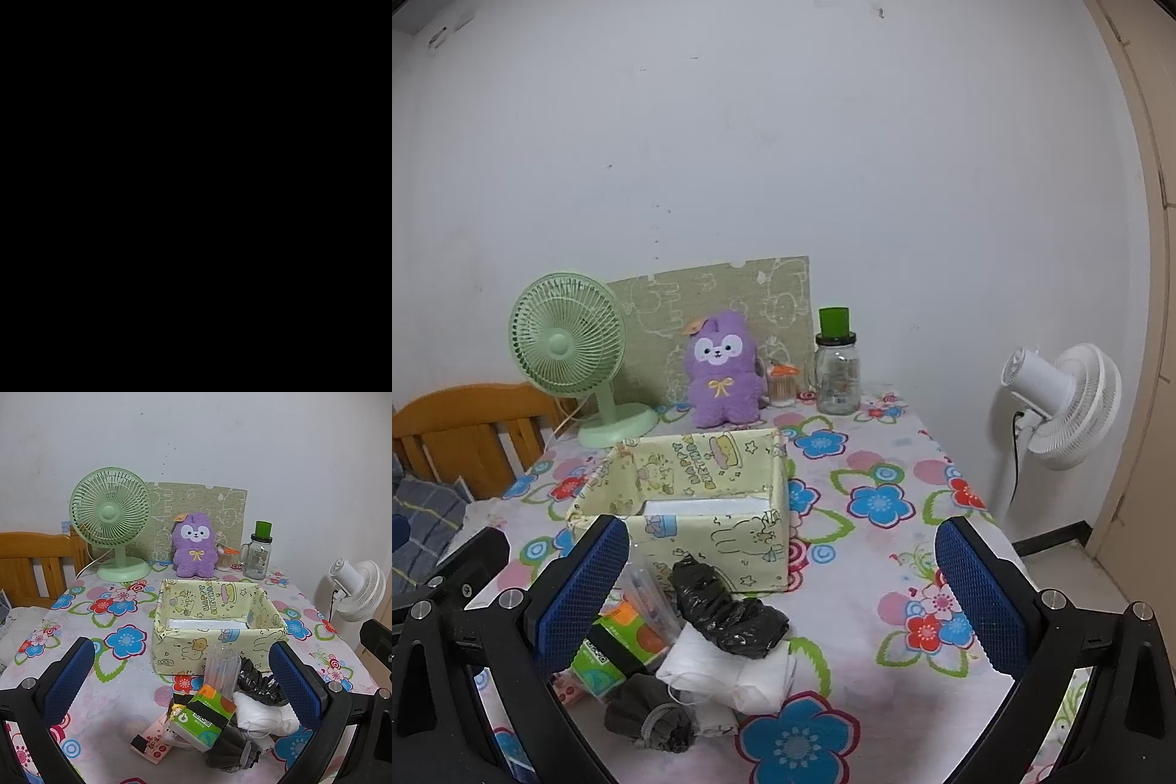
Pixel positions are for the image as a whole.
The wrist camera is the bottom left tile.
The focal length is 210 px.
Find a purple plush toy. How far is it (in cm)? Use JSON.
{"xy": [195, 549], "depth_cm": 63.2}
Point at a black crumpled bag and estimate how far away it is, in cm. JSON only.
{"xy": [261, 683], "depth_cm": 23.6}
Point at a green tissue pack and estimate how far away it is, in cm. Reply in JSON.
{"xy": [202, 714], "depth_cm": 19.6}
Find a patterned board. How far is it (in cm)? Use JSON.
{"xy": [202, 504], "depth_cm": 69.7}
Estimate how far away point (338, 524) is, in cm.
72.3
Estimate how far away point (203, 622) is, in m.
0.42
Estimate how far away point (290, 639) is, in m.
0.39
